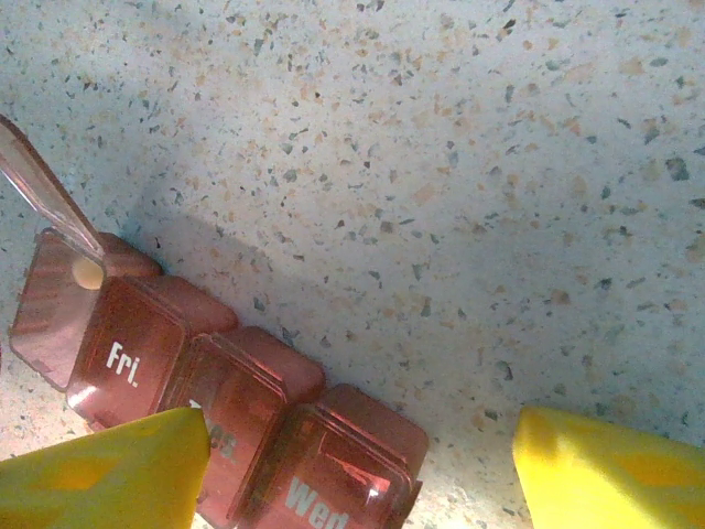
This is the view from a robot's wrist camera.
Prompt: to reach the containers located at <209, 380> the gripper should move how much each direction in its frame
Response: 3 centimetres to the left, 1 centimetre up, 1 centimetre forward

